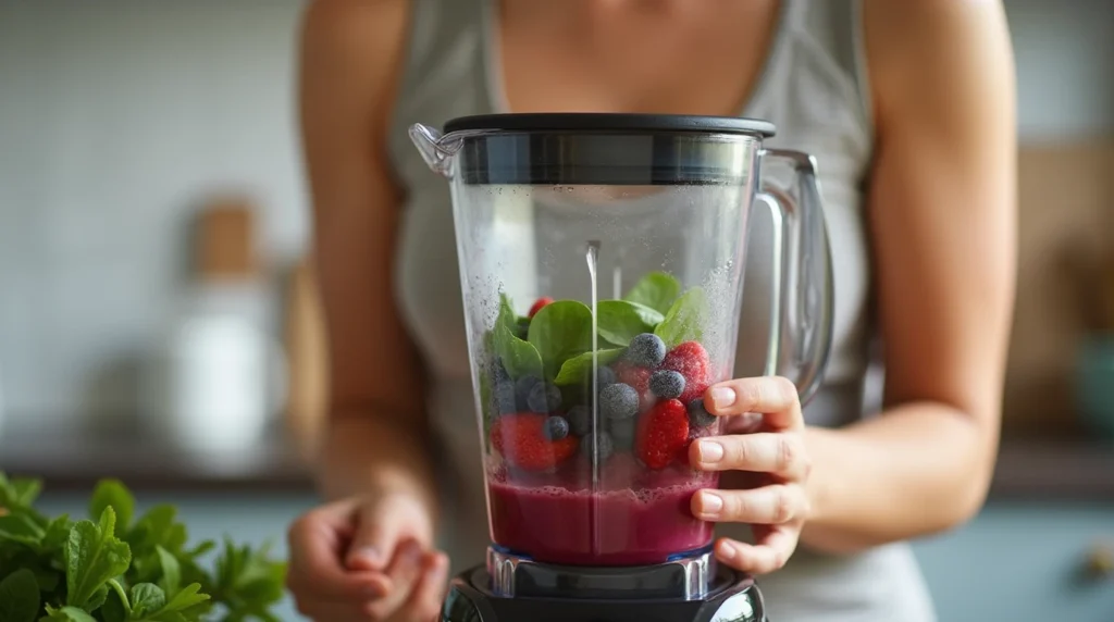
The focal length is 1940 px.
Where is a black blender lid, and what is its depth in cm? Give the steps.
Position in the image: (609, 124)
Edge pixels: (445, 124), (772, 124)
Span in pixels = 772 - 445 = 327 px
Real span ≈ 14.9 cm
Depth = focal length * real span / span in pixels = 1940 * 14.9 / 327 = 88.4 cm
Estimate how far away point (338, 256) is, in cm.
135.4
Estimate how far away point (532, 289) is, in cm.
97.4
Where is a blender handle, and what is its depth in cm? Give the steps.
Position in the image: (800, 276)
Edge pixels: (793, 151), (804, 402)
Span in pixels = sqrt((804 - 793)^2 + (402 - 151)^2) = 251 px
Real span ≈ 13.1 cm
Depth = focal length * real span / span in pixels = 1940 * 13.1 / 251 = 101.3 cm
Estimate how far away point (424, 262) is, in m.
1.264
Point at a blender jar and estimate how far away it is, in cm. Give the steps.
Position in the image: (615, 314)
Edge pixels: (585, 564), (642, 116)
Span in pixels = sqrt((642 - 585)^2 + (564 - 116)^2) = 452 px
Real span ≈ 21.3 cm
Depth = focal length * real span / span in pixels = 1940 * 21.3 / 452 = 91.4 cm
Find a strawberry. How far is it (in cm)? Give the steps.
Position in the image: (529, 442)
Edge pixels: (492, 428), (570, 457)
Span in pixels = sqrt((570 - 492)^2 + (457 - 428)^2) = 83 px
Real span ≈ 3.9 cm
Depth = focal length * real span / span in pixels = 1940 * 3.9 / 83 = 91.2 cm
